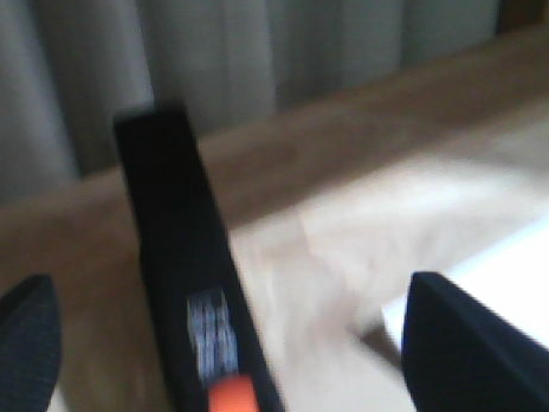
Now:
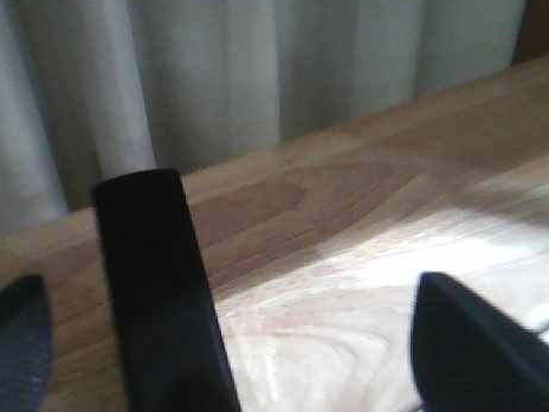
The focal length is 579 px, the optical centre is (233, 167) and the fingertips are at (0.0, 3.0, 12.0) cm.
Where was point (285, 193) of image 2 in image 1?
[280, 152]
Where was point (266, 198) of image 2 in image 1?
[263, 157]
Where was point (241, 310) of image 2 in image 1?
[244, 242]
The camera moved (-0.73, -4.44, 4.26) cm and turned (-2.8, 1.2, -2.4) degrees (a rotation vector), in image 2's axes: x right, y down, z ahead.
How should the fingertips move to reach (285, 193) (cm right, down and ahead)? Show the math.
Same point in image 1: (280, 152)
Lens distortion: small
With the camera's turn undone = (280, 152) rotated by (2.8, -1.2, 2.4) degrees = (269, 125)
Parallax in y = 125 - 193 = -68 px
Pixels from centre = 125 - 167 = -42 px
Depth = (focal length * move down - pixels from centre * move ahead) / parallax = (579 * (-4.44) - (-42) * 4.26) / (-68) = (-2570.76 - (-178.92)) / (-68) = -2391.84 / (-68) = 35.2 cm
Right of the camera = (x - centre x) * depth / focal length = (285 - 233) * 35.2 / 579 = 3.2 cm
Down from the camera = (y - centre y) * depth / focal length = (193 - 167) * 35.2 / 579 = 1.6 cm
From the fingertips = (right, down, depth) - fingertips = (3.2, 1.6, 35.2) - (0.0, 3.0, 12.0) = (3.2, -1.4, 23.2) cm
Would closing now pinch that exact spot? no
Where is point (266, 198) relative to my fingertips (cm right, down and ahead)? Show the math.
Same point in image 1: (263, 157)
Lens distortion: small
With the camera's turn undone = (263, 157) rotated by (2.8, -1.2, 2.4) degrees = (252, 130)
Parallax in y = 130 - 198 = -68 px
Pixels from centre = 130 - 167 = -37 px
Depth = (focal length * move down - pixels from centre * move ahead) / parallax = (579 * (-4.44) - (-37) * 4.26) / (-68) = (-2570.76 - (-157.62)) / (-68) = -2413.14 / (-68) = 35.5 cm
Right of the camera = (x - centre x) * depth / focal length = (266 - 233) * 35.5 / 579 = 2.0 cm
Down from the camera = (y - centre y) * depth / focal length = (198 - 167) * 35.5 / 579 = 1.9 cm
From the fingertips = (right, down, depth) - fingertips = (2.0, 1.9, 35.5) - (0.0, 3.0, 12.0) = (2.0, -1.1, 23.5) cm
Would closing now pinch that exact spot? no
